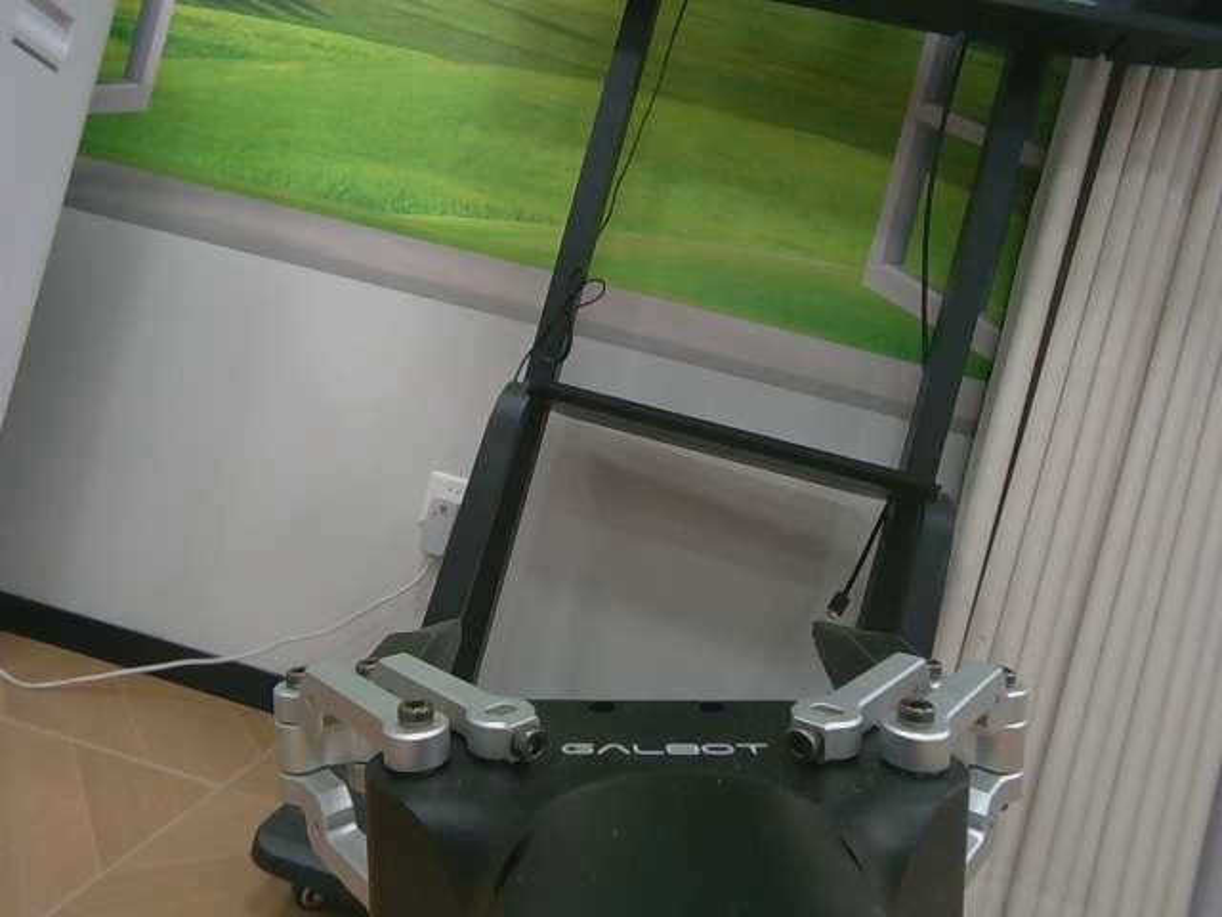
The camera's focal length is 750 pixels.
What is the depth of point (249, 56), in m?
1.188
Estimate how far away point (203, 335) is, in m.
1.189
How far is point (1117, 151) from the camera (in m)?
0.971
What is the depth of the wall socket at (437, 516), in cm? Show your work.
Actual size ≈ 12.8 cm
Opposite edges: (426, 555), (450, 474)
Size in pixels = √((450 − 426)² + (555 − 474)²) = 84 px
Depth = focal length × actual size / size in pixels = 750 × 12.8 / 84 = 114.3 cm
